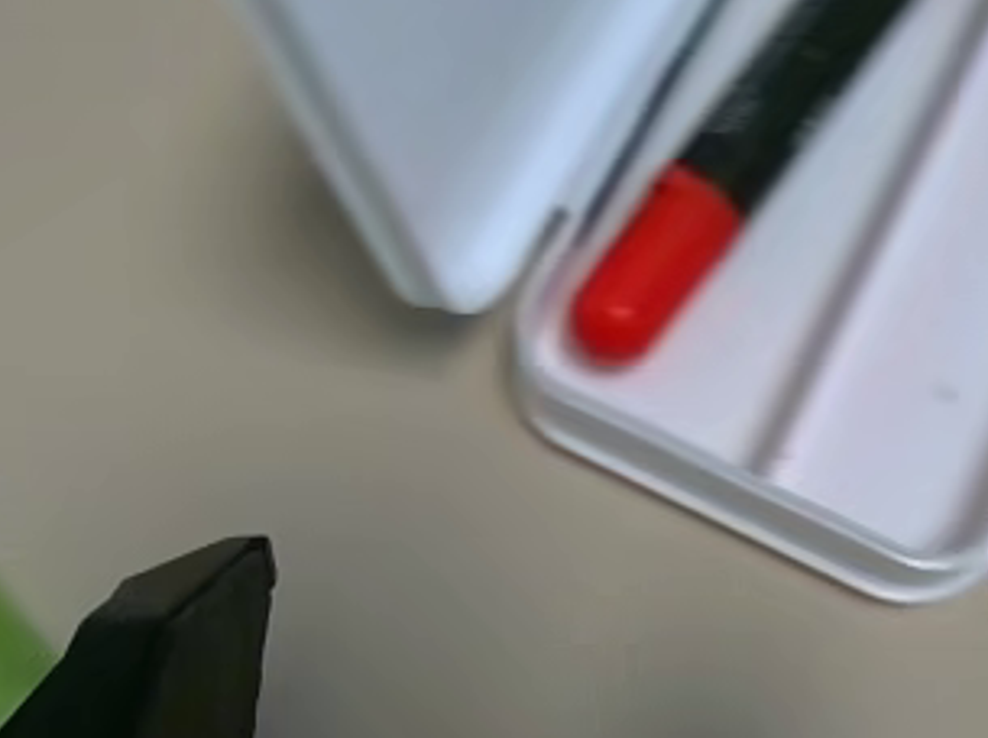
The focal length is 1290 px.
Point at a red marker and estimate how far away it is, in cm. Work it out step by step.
Pixel: (707, 195)
Edges: (743, 75), (816, 129)
Size in pixels = sqrt((816 - 743)^2 + (129 - 75)^2) = 91 px
True size: about 1.6 cm
Depth = focal length * true size / size in pixels = 1290 * 1.6 / 91 = 22.7 cm
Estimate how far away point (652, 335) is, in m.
0.208
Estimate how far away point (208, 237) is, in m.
0.217
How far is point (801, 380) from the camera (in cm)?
21.1
